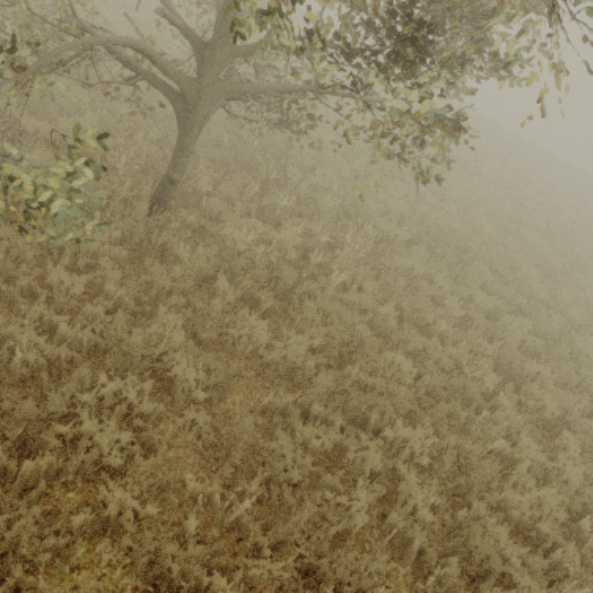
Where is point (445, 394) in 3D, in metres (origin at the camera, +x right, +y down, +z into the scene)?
(2.15, 1.34, 7.20)

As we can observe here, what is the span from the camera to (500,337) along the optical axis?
886 cm

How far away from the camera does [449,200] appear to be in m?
14.2

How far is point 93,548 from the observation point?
4609 millimetres

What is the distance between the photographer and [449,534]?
604 cm

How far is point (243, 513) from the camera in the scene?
5070 millimetres

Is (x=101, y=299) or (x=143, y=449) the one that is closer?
(x=143, y=449)

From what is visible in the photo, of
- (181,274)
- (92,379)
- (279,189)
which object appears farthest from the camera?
(279,189)

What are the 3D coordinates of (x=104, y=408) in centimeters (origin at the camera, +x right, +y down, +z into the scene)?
(-173, 98, 513)

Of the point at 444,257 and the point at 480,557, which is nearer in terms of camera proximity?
the point at 480,557

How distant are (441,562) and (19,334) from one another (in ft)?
15.6

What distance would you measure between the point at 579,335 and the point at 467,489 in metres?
6.48

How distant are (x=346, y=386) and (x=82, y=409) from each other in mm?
2947

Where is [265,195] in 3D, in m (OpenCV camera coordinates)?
(-0.52, -1.82, 8.88)

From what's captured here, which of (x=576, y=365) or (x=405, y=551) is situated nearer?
(x=405, y=551)

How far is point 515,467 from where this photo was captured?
6971 millimetres

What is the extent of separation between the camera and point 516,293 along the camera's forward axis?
1140 cm

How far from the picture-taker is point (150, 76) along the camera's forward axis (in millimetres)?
6520

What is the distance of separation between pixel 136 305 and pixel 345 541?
3630mm

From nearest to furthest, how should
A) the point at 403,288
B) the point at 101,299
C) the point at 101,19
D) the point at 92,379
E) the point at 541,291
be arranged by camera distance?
the point at 92,379
the point at 101,299
the point at 403,288
the point at 541,291
the point at 101,19

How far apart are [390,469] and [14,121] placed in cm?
757

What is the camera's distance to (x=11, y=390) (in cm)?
528

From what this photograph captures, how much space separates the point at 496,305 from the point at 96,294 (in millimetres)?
7172
